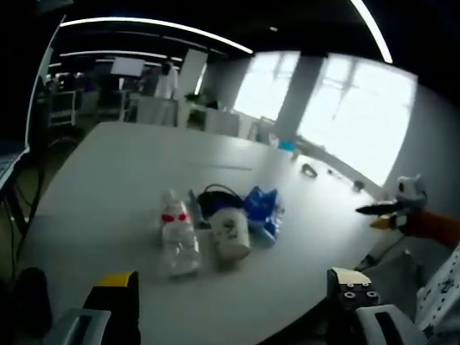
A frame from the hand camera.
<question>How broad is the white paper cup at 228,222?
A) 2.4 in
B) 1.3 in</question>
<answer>A</answer>
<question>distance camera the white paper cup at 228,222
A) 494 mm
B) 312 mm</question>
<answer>B</answer>
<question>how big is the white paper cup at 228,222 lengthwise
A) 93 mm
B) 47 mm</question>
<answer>A</answer>
